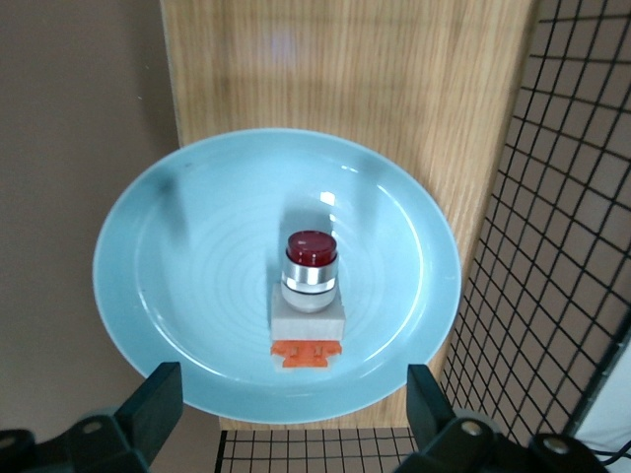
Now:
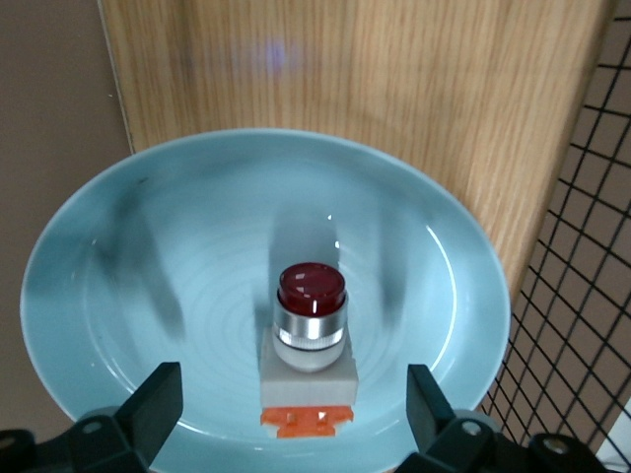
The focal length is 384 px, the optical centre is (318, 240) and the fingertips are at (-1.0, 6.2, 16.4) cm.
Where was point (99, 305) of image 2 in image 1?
[146, 264]
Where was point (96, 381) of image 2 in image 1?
[140, 324]
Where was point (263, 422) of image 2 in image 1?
[273, 353]
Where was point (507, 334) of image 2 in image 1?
[459, 288]
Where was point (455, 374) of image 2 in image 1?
[423, 324]
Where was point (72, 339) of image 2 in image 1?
[125, 290]
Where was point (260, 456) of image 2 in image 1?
[267, 397]
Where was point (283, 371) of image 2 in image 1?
[289, 311]
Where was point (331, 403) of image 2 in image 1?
[325, 338]
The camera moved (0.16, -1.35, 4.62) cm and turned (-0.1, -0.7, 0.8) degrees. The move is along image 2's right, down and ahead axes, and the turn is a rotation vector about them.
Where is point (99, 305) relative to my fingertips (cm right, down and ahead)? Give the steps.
In image 1: (146, 264)
Lens distortion: small
Without the rotation = (146, 264) rotated by (0.1, 0.7, -0.8) degrees = (152, 266)
Parallax in x = 152 - 99 = 53 px
Pixels from centre = 152 - 318 = -166 px
Depth = (focal length · move right - pixels from centre · move ahead) / parallax = (384 · 0.16 - (-166) · 4.62) / 53 = (61.44 - (-766.92)) / 53 = 828.36 / 53 = 15.6 cm
Right of the camera = (x - centre x) · depth / focal length = (99 - 318) · 15.6 / 384 = -8.9 cm
Down from the camera = (y - centre y) · depth / focal length = (305 - 240) · 15.6 / 384 = 2.6 cm
Offset = (right, down, depth) - fingertips = (-8.9, 2.6, 15.6) - (-1.0, 6.2, 16.4) = (-7.9, -3.6, -0.8) cm
Between the fingers? no
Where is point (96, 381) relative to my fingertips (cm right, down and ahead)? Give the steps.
In image 1: (140, 324)
Lens distortion: small
Without the rotation = (140, 324) rotated by (0.1, 0.7, -0.8) degrees = (147, 325)
Parallax in y = 325 - 381 = -56 px
Pixels from centre = 325 - 240 = 85 px
Depth = (focal length · move down - pixels from centre · move ahead) / parallax = (384 · (-1.35) - 85 · 4.62) / (-56) = (-518.4 - 392.7) / (-56) = -911.1 / (-56) = 16.3 cm
Right of the camera ≈ -9.6 cm
Down from the camera ≈ 6.1 cm
Offset = (right, down, depth) - fingertips = (-9.6, 6.1, 16.3) - (-1.0, 6.2, 16.4) = (-8.6, -0.1, -0.1) cm
Between the fingers? no
